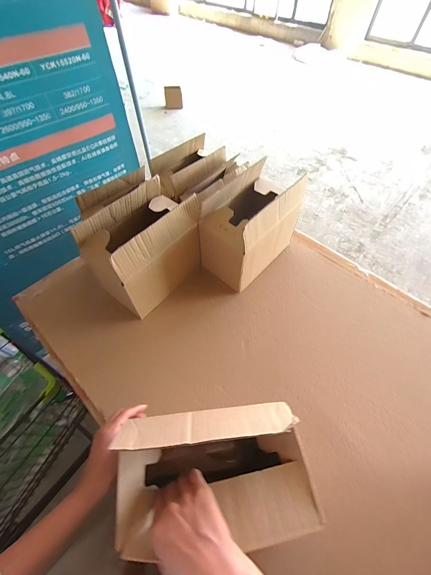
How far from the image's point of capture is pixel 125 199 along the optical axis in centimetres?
50.9

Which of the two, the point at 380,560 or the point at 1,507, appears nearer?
the point at 380,560

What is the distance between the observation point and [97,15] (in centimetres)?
63.3

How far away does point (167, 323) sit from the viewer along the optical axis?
0.61m

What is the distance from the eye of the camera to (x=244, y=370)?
536 mm

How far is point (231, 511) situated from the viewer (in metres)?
0.29

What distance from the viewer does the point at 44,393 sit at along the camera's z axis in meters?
0.57

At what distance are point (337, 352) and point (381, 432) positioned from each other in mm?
162

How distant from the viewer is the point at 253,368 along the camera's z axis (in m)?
0.54

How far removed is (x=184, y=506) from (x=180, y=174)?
2.017 ft

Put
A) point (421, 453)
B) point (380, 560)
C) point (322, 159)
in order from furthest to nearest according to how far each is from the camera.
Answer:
1. point (322, 159)
2. point (421, 453)
3. point (380, 560)

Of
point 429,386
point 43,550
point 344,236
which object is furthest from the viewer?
point 344,236

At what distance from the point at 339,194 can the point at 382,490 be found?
81.01 inches

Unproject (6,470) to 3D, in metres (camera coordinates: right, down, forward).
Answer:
(-0.491, 0.429, 0.589)

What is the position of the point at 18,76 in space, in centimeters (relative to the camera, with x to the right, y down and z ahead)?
(-47.5, -50.7, 60.4)

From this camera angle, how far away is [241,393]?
0.51 meters

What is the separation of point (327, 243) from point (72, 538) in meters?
1.83

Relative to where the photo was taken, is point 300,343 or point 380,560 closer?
point 380,560

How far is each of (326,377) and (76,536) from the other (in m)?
0.63

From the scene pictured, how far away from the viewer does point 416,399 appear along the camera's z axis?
1.673 ft

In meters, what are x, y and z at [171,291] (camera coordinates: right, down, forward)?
(-0.110, 0.009, 0.634)

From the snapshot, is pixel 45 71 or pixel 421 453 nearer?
pixel 421 453

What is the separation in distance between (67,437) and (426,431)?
885 millimetres
